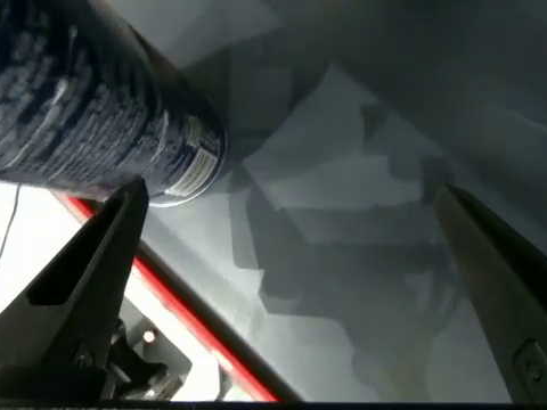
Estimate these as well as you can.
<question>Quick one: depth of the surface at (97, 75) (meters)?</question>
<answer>0.095 m.</answer>
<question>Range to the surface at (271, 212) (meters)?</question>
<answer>0.211 m from the camera.</answer>
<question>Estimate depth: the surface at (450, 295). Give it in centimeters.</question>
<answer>20.4 cm, roughly.</answer>
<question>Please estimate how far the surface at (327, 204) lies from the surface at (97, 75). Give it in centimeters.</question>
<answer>I get 14.1 cm.</answer>
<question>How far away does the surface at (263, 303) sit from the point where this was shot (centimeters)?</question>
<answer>The camera is 20.9 cm from the surface at (263, 303).</answer>
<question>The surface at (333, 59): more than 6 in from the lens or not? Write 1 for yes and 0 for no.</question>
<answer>1</answer>
